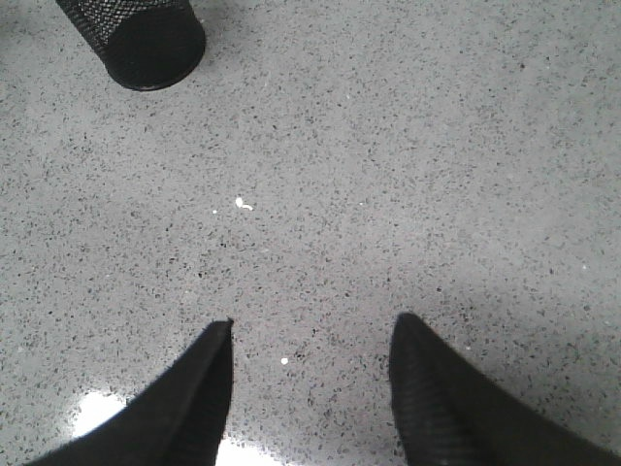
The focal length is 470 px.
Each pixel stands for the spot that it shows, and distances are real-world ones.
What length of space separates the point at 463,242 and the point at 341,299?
85 mm

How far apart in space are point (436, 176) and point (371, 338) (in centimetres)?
11.6

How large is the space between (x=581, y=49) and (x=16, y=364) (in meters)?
0.437

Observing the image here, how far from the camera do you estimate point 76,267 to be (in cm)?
32.2

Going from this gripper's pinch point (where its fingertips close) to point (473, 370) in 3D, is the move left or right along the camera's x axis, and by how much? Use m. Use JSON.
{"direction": "right", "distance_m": 0.028}

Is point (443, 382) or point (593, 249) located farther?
point (593, 249)

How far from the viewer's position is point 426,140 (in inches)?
12.98

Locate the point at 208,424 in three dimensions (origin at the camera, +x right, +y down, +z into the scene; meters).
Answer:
(-0.019, 0.037, 0.088)

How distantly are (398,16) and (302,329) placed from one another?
251mm

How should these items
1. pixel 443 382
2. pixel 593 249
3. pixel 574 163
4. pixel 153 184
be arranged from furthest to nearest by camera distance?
pixel 153 184 → pixel 574 163 → pixel 593 249 → pixel 443 382

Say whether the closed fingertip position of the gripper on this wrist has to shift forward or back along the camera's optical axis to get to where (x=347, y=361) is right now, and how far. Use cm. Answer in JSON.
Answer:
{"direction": "forward", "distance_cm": 16.4}

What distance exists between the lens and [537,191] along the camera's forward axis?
0.307 m

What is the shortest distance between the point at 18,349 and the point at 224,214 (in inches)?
6.08

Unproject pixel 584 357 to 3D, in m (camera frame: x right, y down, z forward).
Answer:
(0.152, 0.076, 0.269)

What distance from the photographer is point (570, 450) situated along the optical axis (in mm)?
61

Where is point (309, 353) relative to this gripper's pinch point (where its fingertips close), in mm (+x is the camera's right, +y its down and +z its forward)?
(-4, 47, 168)

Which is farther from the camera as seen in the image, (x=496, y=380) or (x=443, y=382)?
(x=496, y=380)

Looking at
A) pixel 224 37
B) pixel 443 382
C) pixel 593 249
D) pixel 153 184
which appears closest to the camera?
pixel 443 382

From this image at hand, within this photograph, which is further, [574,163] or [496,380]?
[574,163]

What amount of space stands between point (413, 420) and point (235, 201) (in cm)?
24.9

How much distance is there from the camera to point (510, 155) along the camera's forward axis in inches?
12.54

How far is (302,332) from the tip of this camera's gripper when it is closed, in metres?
0.177

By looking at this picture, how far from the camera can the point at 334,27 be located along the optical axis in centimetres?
37.5

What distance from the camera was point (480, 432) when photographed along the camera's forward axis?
0.067 metres

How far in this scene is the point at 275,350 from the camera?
0.945 ft

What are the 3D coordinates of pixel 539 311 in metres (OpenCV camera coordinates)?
(0.132, 0.052, 0.281)

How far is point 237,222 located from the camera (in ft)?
1.055
